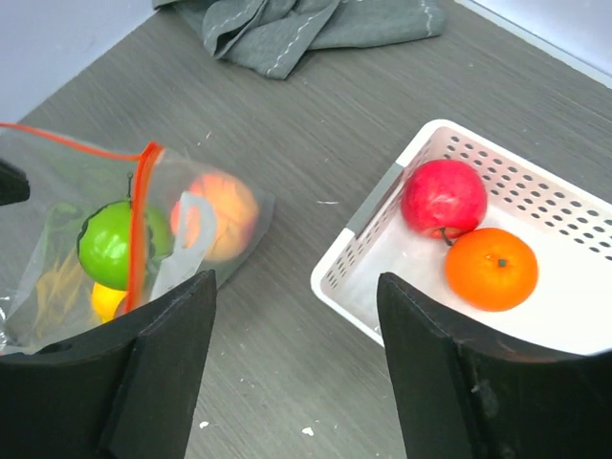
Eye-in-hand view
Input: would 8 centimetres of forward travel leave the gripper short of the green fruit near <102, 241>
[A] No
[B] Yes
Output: B
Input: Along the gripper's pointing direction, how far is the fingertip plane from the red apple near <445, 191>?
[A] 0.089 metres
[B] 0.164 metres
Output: B
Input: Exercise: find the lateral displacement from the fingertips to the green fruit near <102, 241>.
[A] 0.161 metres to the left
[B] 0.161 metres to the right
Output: A
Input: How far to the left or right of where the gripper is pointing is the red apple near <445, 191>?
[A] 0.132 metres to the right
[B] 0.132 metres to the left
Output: A
